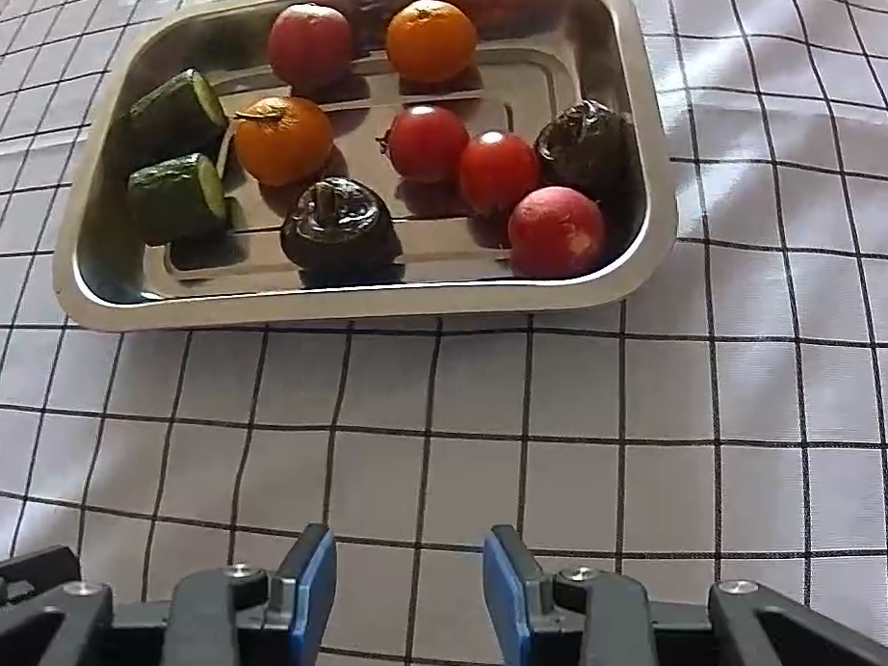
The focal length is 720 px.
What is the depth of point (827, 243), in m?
0.266
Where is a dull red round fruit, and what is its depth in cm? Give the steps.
Location: (553, 227)
Opposite edges: (508, 232), (604, 232)
Span in pixels = 604 − 508 = 96 px
Actual span ≈ 3.6 cm
Depth = focal length × actual span / span in pixels = 720 × 3.6 / 96 = 27.0 cm
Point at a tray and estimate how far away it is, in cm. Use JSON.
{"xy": [559, 36], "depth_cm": 31.4}
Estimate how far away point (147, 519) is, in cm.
27.3
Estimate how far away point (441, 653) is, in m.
0.238
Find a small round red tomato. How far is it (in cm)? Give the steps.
Location: (425, 141)
Opposite edges: (389, 129), (460, 157)
Span in pixels = √((460 − 389)² + (157 − 129)²) = 76 px
Actual span ≈ 3.2 cm
Depth = focal length × actual span / span in pixels = 720 × 3.2 / 76 = 30.3 cm
